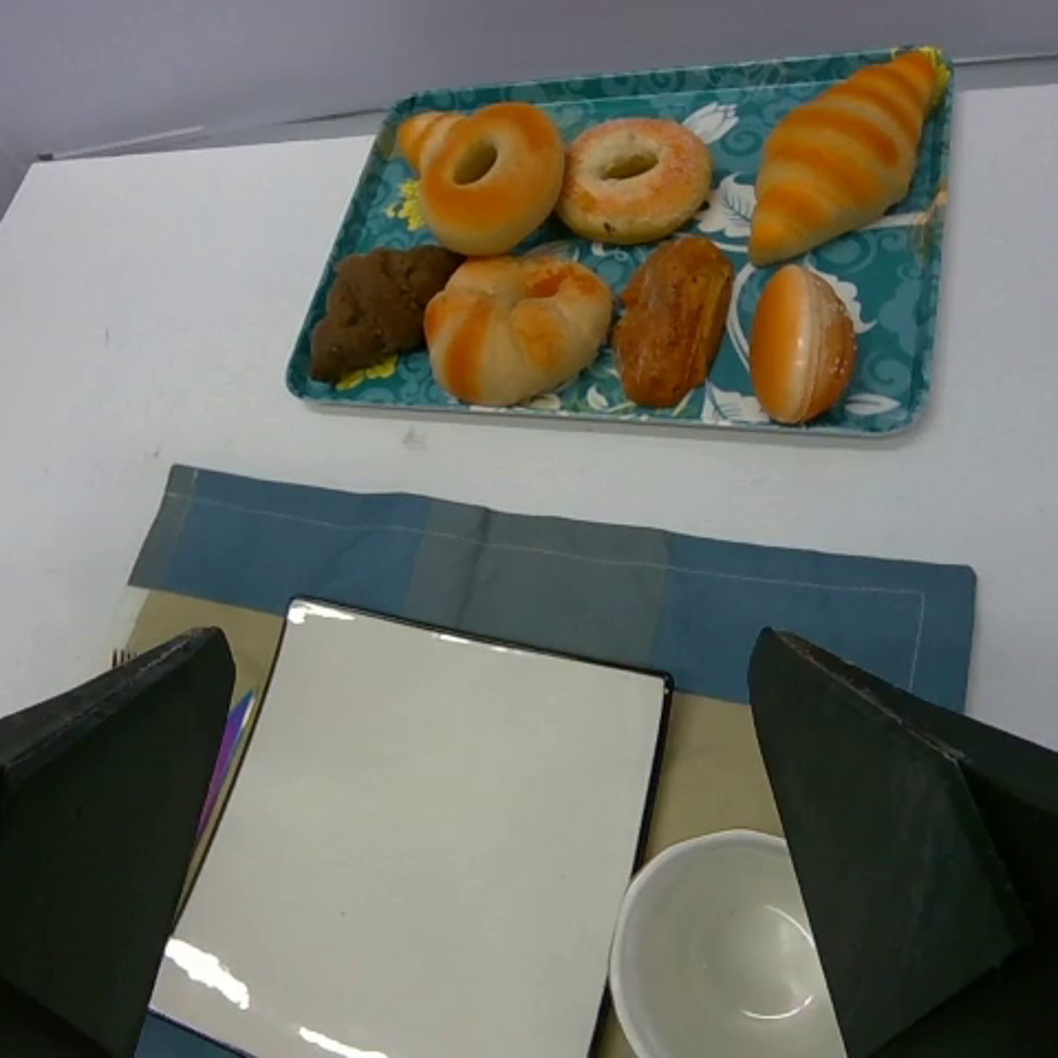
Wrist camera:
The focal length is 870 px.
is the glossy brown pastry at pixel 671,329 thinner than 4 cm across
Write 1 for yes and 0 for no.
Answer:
0
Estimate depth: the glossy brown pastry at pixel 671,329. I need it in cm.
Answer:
46.3 cm
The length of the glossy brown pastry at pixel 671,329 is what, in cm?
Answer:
9.6 cm
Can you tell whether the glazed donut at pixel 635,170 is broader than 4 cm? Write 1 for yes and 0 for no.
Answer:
1
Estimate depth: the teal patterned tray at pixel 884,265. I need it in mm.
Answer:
466 mm
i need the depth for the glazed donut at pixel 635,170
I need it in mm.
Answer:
523 mm
